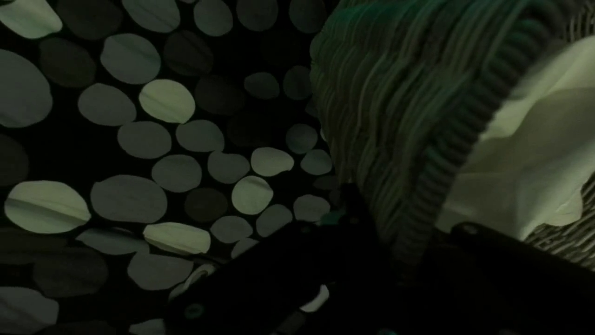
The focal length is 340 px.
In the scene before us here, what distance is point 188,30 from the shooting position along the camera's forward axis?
1.147 feet

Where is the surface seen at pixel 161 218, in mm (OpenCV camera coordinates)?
(-179, 64, 441)

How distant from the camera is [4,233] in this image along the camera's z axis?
16.12 inches

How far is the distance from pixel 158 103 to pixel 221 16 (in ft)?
0.378

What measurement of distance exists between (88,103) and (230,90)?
5.86 inches

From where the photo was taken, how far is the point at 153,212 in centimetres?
43.5

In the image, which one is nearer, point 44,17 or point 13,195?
point 44,17

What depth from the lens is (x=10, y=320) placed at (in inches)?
17.94

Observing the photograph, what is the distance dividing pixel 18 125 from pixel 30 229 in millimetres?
126

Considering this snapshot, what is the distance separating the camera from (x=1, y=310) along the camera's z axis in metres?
0.446

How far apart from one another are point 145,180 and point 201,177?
0.066 m

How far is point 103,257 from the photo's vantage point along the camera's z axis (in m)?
0.460

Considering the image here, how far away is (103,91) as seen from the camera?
1.174 ft

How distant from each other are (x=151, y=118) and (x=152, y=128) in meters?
0.012

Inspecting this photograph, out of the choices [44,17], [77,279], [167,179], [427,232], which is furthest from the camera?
[77,279]

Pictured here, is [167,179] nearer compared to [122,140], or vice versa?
[122,140]

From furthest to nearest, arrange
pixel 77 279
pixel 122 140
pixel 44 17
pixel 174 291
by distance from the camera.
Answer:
pixel 174 291, pixel 77 279, pixel 122 140, pixel 44 17

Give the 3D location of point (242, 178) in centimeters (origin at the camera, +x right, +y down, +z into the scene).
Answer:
(-7.4, 1.3, 43.9)

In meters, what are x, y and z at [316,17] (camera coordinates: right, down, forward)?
(0.017, -0.160, 0.361)

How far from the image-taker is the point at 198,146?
40.7cm

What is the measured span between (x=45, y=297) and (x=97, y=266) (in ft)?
0.245

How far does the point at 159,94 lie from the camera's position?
367 mm

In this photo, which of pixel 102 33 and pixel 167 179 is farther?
pixel 167 179
